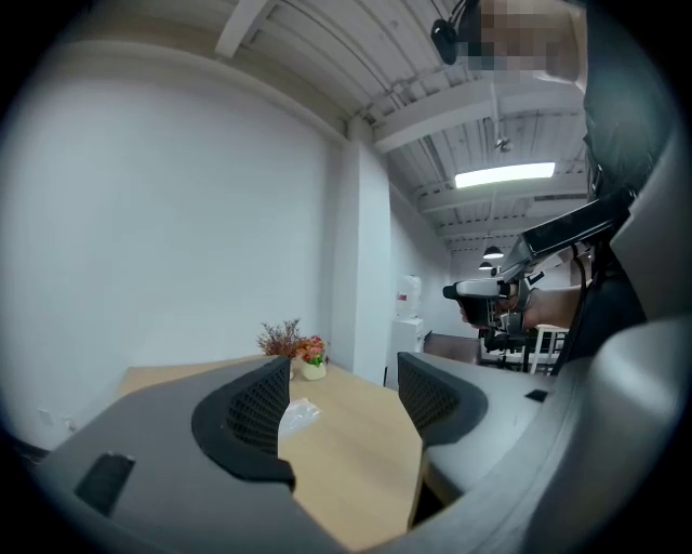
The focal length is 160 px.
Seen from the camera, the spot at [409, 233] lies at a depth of 274.8 centimeters.
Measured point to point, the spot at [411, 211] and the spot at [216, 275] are 314.1 centimeters apart.
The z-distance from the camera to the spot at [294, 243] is 112.2 centimeters.
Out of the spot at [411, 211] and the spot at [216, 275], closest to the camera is the spot at [216, 275].
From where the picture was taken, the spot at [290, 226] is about 109.9 centimeters away.
